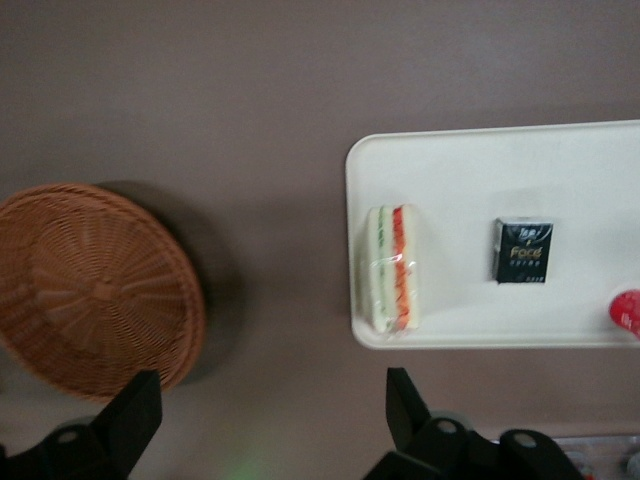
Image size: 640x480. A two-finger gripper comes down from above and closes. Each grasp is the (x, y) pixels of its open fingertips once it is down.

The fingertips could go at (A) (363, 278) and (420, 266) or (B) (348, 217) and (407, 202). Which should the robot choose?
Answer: A

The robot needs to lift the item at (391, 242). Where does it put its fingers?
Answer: [[358, 270], [422, 267]]

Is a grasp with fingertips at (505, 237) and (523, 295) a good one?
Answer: No

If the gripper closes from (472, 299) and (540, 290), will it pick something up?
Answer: No

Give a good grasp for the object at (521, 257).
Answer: [[479, 265], [554, 230]]

